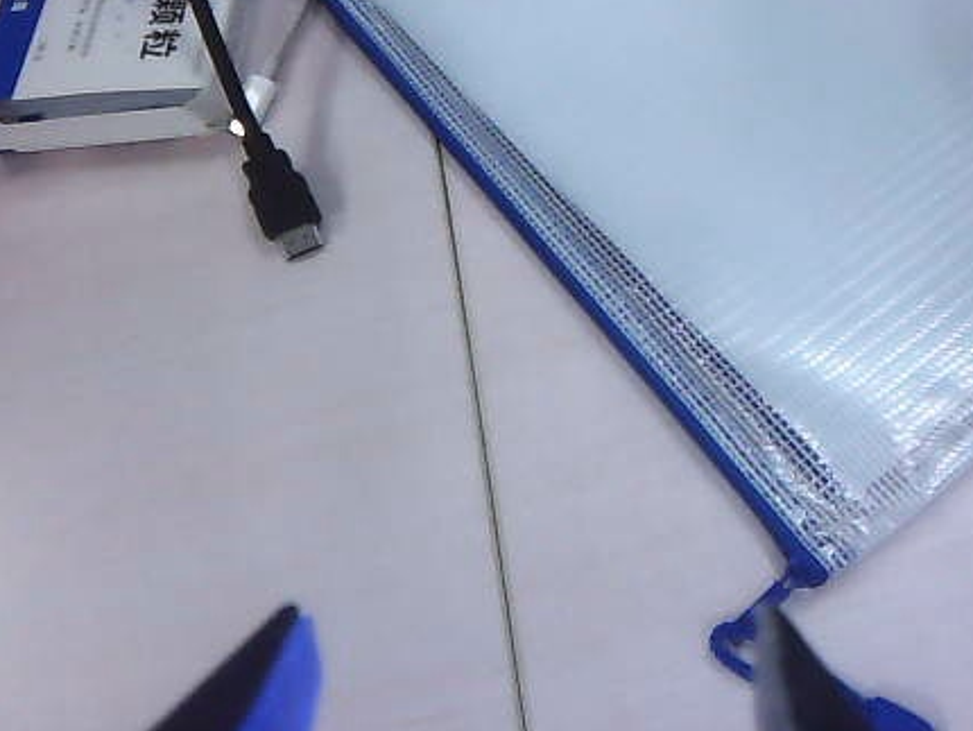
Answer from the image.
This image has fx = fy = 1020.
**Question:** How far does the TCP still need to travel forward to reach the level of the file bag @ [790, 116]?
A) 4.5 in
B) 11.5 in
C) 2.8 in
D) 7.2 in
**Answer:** B

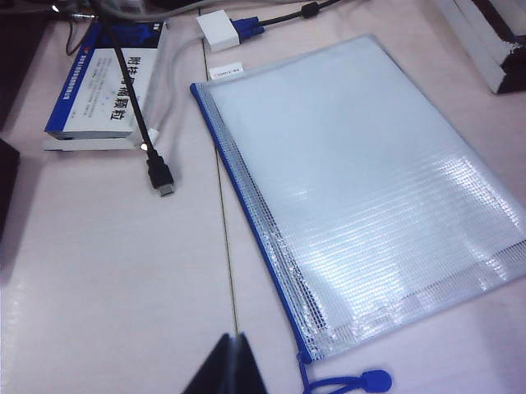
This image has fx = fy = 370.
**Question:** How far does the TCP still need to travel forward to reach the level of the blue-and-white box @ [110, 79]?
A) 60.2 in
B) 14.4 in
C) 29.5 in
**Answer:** B

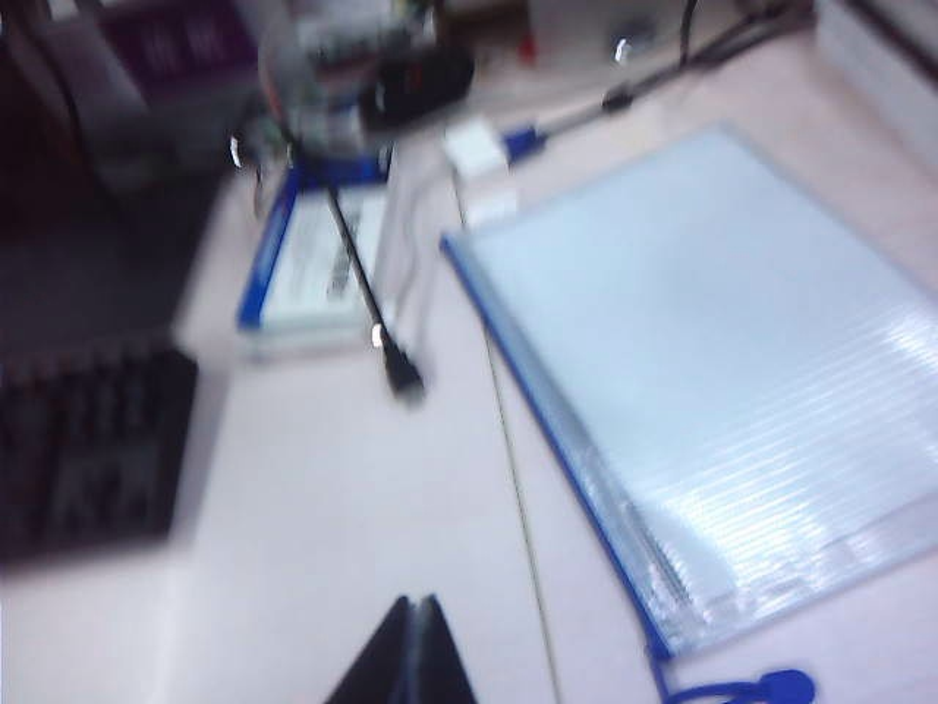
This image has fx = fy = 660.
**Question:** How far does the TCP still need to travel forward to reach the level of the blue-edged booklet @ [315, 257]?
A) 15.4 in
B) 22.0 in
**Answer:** A

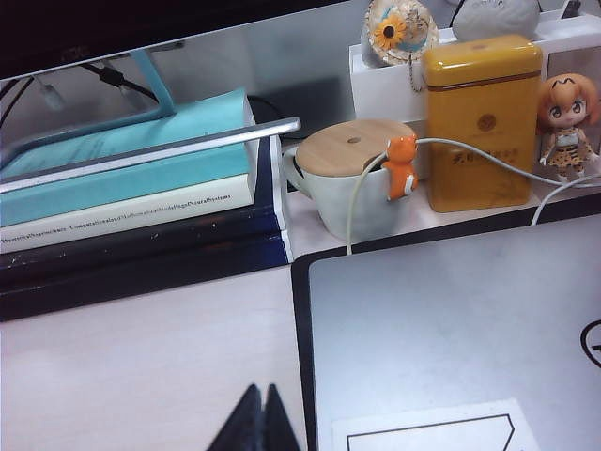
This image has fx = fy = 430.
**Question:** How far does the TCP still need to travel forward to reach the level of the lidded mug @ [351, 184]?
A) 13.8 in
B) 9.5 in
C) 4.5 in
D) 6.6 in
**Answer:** B

